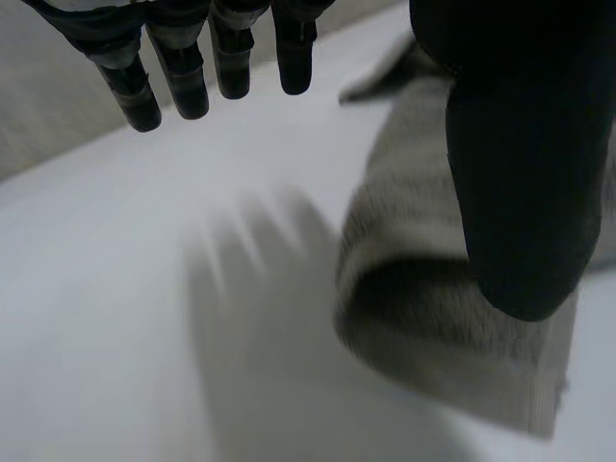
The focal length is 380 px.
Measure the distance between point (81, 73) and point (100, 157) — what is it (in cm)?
13.5

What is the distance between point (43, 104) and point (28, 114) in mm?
26

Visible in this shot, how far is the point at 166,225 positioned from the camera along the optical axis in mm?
377

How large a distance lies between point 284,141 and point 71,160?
348 millimetres

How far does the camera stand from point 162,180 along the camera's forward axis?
44.1cm

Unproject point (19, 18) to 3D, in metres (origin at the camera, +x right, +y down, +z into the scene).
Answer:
(-0.385, -0.287, 0.500)

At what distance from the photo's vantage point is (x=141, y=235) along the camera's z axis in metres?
0.375

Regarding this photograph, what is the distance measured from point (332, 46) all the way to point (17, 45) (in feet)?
1.473

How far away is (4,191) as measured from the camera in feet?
1.768

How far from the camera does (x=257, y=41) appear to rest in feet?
2.029

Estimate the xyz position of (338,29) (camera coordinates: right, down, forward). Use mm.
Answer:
(51, -357, 654)

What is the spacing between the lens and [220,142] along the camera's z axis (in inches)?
18.61

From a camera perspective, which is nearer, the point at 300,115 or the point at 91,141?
the point at 300,115

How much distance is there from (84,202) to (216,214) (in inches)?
7.53

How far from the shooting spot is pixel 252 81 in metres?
0.591

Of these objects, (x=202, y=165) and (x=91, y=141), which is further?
(x=91, y=141)

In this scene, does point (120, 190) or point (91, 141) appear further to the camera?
point (91, 141)

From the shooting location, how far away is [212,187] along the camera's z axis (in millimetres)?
407

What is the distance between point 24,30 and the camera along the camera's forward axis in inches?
19.99

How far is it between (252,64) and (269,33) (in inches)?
2.25

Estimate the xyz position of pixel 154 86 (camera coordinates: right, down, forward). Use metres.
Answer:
(-0.244, -0.234, 0.593)
